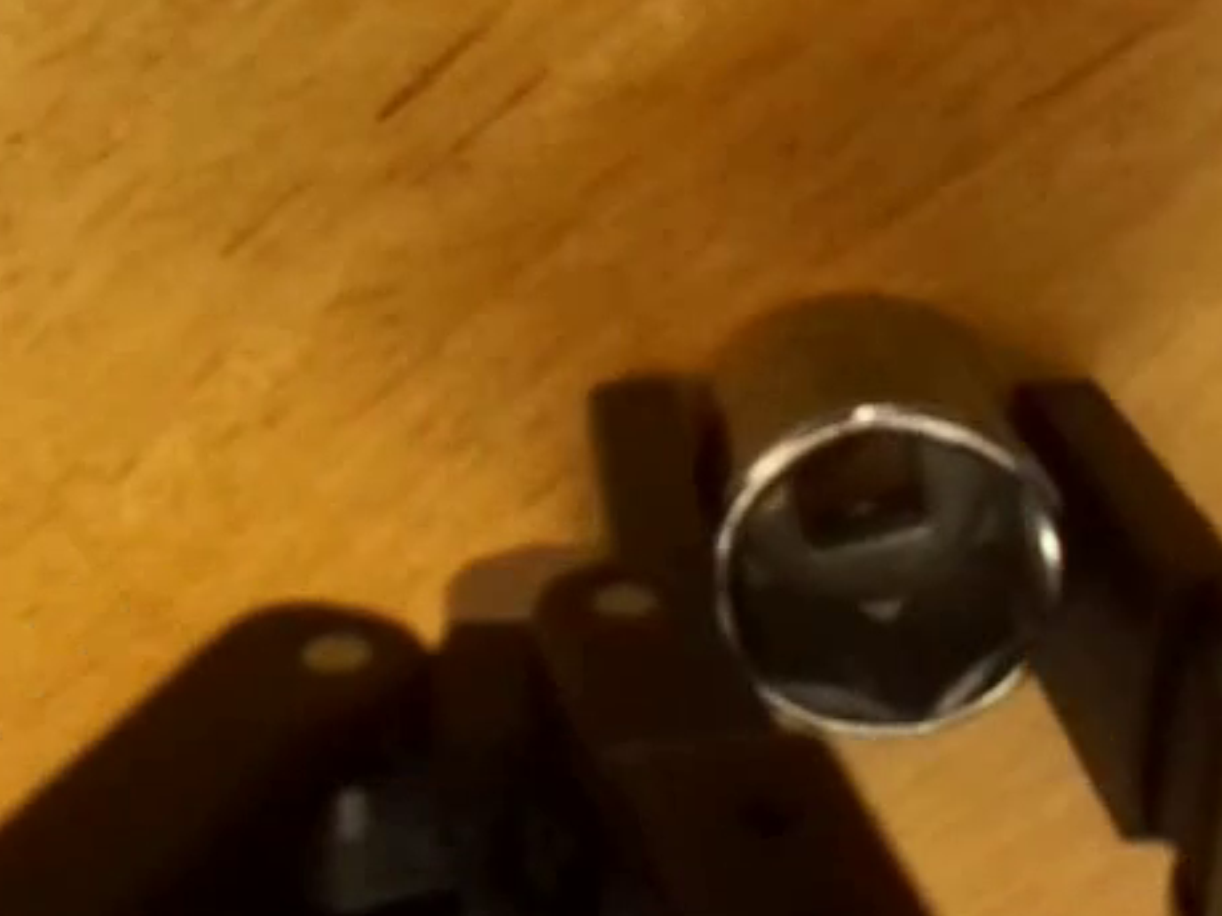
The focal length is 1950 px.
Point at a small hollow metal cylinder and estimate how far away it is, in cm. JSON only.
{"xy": [887, 523], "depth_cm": 15.2}
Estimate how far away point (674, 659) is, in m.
0.12
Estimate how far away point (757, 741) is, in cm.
10.4
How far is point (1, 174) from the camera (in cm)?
16.5
